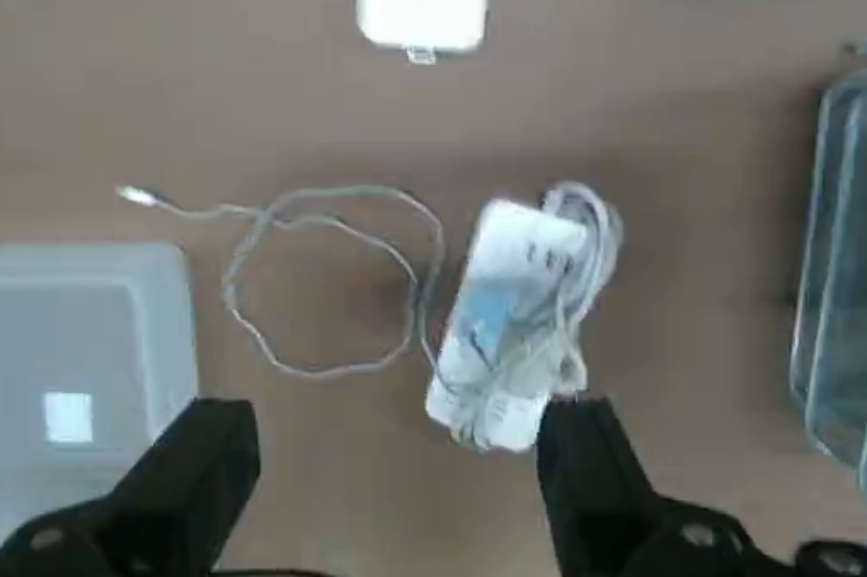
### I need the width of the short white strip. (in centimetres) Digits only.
9.0

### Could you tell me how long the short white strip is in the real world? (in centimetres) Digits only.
21.4

